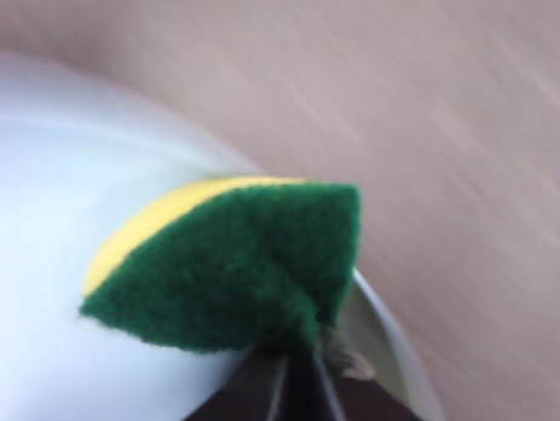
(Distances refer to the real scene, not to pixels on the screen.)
<question>What is the direct line distance between point column 391, row 416 and point column 229, row 196? A rough figure will do. Reply in plain English.</question>
<answer>Best guess: 0.06 meters.</answer>
<question>What depth does the camera see point column 229, row 196 at? A rough figure will do. Reply in plain English.</question>
<answer>Roughly 0.12 meters.</answer>
<question>For the log: distance between point column 452, row 375 and point column 559, row 138? A rough figure will do. Reply in plain English.</question>
<answer>Close to 0.19 meters.</answer>
<question>How far into the scene is point column 196, row 330, counting from the camera? A rough figure will do. Reply in plain English.</question>
<answer>0.13 meters from the camera.</answer>
<question>depth check: point column 559, row 138 beyond point column 391, row 416?</question>
<answer>Yes</answer>
<question>Pick the nearer of point column 514, row 124 and point column 232, row 230. Reply in plain English.</question>
<answer>Looks like point column 232, row 230.</answer>
<question>What's the distance to point column 452, row 375 from the camera position? A rough figure will do. Reply in plain English.</question>
<answer>Roughly 0.29 meters.</answer>
